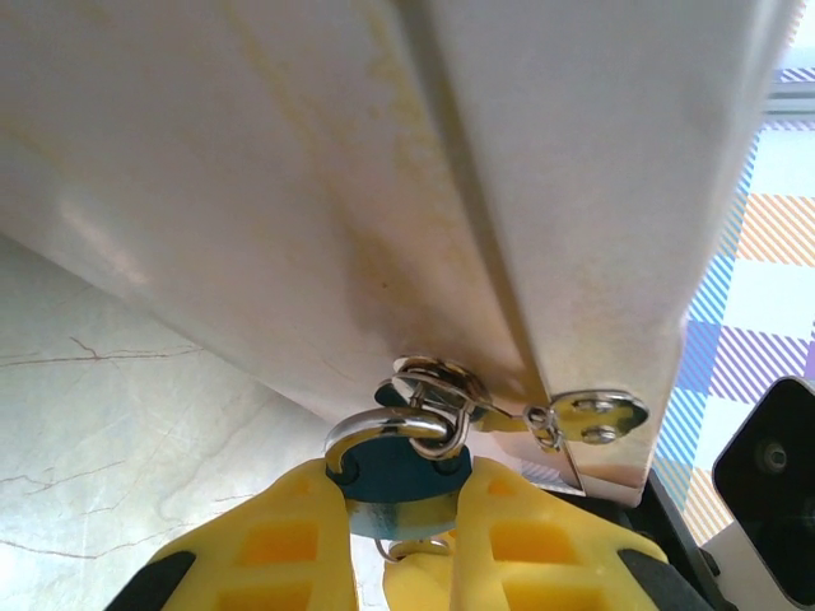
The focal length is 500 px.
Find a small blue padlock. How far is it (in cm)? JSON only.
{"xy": [400, 493], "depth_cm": 8.3}
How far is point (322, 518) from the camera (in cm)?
7.1
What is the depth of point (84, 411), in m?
0.112
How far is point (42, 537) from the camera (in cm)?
10.9
